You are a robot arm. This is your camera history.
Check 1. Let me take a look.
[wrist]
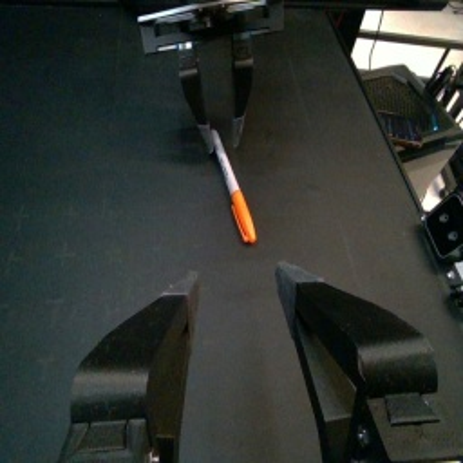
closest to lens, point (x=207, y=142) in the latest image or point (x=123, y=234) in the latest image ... point (x=123, y=234) in the latest image
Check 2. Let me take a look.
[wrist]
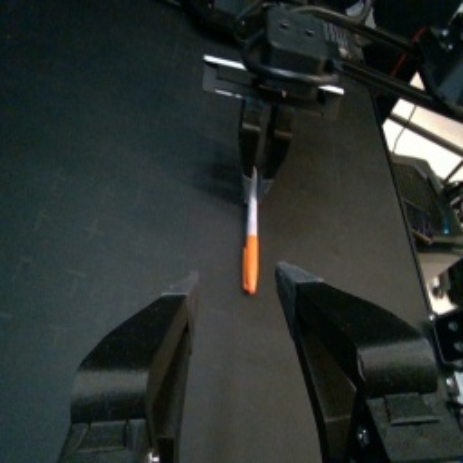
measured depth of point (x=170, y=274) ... 31.4 centimetres
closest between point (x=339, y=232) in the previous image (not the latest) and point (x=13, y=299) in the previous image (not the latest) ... point (x=13, y=299) in the previous image (not the latest)
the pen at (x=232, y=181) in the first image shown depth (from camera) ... 35.5 centimetres
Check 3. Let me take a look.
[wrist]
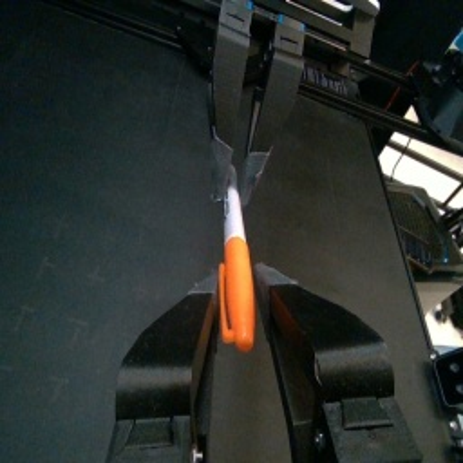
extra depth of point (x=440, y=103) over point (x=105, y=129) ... 20.2 centimetres
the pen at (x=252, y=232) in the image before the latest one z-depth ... 34.9 centimetres
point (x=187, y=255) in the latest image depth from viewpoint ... 35.9 centimetres
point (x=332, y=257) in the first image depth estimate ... 33.3 centimetres
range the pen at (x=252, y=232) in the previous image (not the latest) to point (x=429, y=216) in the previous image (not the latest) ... 63.4 centimetres
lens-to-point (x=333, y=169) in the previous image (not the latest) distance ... 46.5 centimetres
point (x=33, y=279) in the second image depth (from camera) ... 27.3 centimetres
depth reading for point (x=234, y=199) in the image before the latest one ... 38.3 centimetres
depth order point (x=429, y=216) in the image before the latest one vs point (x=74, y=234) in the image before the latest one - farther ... point (x=429, y=216) in the image before the latest one
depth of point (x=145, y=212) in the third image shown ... 37.3 centimetres
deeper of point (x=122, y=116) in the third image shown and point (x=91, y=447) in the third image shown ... point (x=122, y=116) in the third image shown
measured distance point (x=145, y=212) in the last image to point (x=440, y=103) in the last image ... 66.3 centimetres
